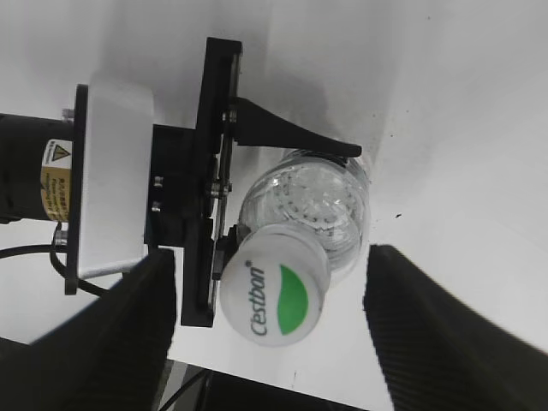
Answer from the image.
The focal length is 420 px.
[request] Give the depth of the bottle at pixel column 312, row 210 relative to the camera. (in inches) Use a full sentence.
[reply] The camera is separated from the bottle at pixel column 312, row 210 by 6.7 inches.
[request] Give the depth of the cap at pixel column 275, row 293 relative to the camera. (in inches) Use a full sentence.
[reply] The camera is separated from the cap at pixel column 275, row 293 by 4.5 inches.
[request] What's the sideways correction so the jaws line up with the bottle at pixel column 312, row 210? (in inches) Use a full sentence.
[reply] To line the gripper up with the bottle at pixel column 312, row 210, it needs to move 0.7 inches right.
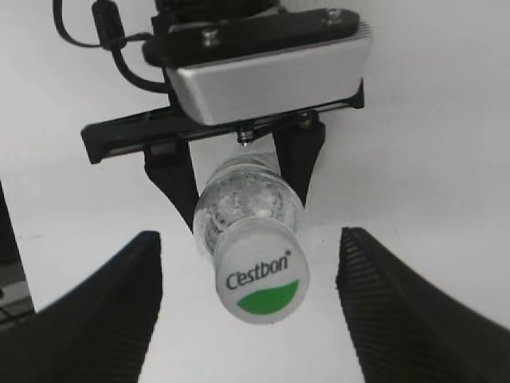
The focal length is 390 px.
[request] Give the depth of the white cap at pixel column 260, row 279 relative to the camera. (in inches) Use a full sentence.
[reply] The camera is separated from the white cap at pixel column 260, row 279 by 4.8 inches.
[request] What's the sideways correction so the jaws line up with the white cap at pixel column 260, row 279? (in inches) Use a full sentence.
[reply] To line the gripper up with the white cap at pixel column 260, row 279, it needs to move 0.1 inches right.
